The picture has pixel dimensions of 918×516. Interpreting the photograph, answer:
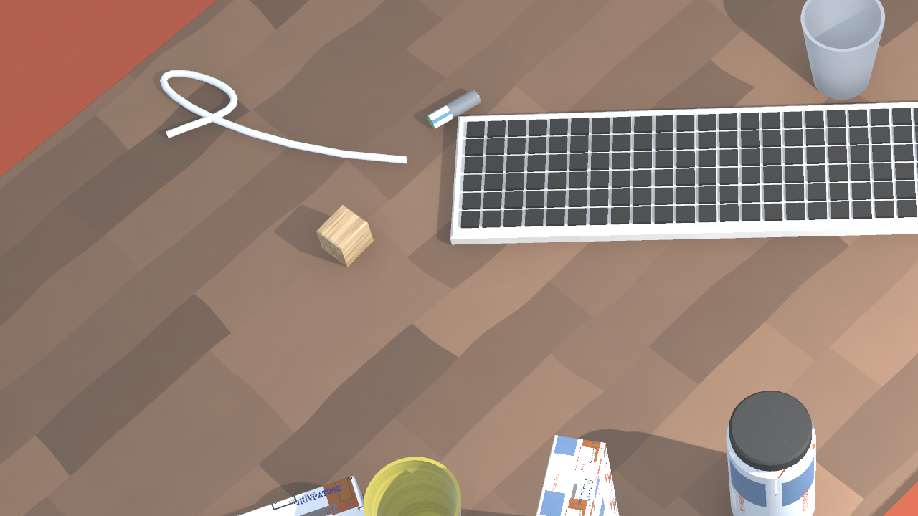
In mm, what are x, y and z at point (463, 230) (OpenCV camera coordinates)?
(4, -24, 1932)

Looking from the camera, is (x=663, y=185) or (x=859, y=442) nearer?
(x=859, y=442)

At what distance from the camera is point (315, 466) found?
185.2 cm

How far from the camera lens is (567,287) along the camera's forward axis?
190.5 cm

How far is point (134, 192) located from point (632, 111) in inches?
18.31

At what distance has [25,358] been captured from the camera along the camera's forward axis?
1.944 m

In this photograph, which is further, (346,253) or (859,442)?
(346,253)

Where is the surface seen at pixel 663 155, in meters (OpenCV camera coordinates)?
(0.182, -0.091, 1.939)

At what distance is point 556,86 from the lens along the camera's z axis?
2.012 meters

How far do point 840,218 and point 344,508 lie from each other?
0.496 m

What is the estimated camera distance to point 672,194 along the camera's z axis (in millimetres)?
1917

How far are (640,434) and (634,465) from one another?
0.028 m

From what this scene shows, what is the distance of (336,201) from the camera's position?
1.982 m

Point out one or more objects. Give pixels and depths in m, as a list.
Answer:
- cup (842, 33): 1.960 m

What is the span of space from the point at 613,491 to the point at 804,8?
0.481m

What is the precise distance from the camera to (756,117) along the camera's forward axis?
1946 mm

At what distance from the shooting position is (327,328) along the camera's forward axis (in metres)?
1.917
